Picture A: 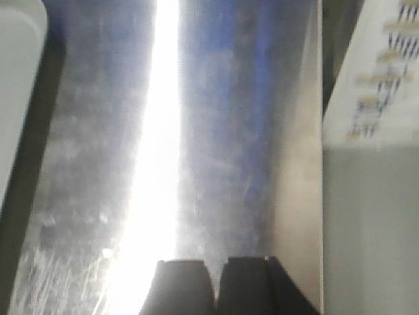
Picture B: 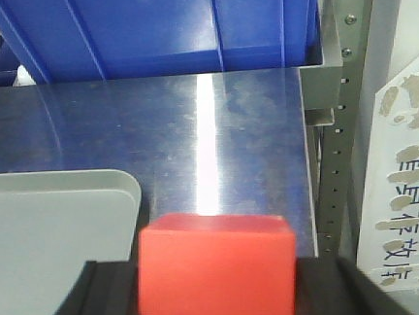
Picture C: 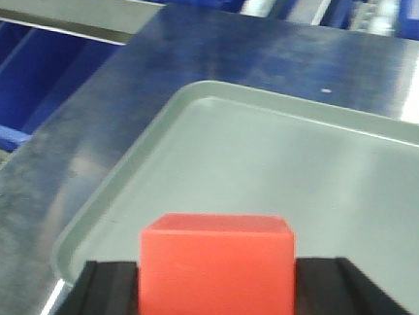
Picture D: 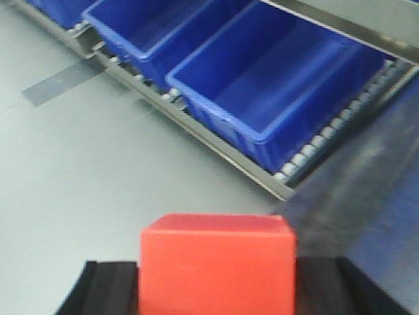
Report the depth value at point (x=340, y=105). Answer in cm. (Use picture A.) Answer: 97.5 centimeters.
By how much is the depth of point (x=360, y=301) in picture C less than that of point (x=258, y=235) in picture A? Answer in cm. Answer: 12.3 centimeters.
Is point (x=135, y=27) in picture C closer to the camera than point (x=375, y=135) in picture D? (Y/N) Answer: N.
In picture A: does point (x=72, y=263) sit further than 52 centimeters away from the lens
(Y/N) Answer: N.
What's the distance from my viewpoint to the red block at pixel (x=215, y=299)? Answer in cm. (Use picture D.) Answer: 10.6 centimeters.
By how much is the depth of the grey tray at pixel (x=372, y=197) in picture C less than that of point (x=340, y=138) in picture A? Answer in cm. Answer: 74.0 centimeters.
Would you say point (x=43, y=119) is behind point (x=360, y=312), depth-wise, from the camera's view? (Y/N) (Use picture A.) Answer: N.
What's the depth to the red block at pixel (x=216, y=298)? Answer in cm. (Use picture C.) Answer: 10.0 centimeters.
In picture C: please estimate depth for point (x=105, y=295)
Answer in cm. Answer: 9.8 centimeters.
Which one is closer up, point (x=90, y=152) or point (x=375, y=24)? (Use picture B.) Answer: Point (x=90, y=152).
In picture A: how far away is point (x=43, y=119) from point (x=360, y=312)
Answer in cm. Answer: 92.1 centimeters.
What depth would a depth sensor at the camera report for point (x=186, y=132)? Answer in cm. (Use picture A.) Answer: 23.5 centimeters.
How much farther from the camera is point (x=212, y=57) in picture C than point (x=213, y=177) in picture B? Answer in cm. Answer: 11.9 centimeters.
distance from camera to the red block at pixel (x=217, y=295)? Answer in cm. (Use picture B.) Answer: 10.2 centimeters.
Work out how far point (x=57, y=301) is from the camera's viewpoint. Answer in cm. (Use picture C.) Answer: 35.8 centimeters.
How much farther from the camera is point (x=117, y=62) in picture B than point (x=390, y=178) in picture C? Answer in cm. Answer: 14.0 centimeters.
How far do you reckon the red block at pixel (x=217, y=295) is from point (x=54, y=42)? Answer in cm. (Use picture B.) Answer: 44.9 centimeters.
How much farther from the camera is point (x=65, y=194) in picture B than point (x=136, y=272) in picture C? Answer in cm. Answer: 31.0 centimeters.
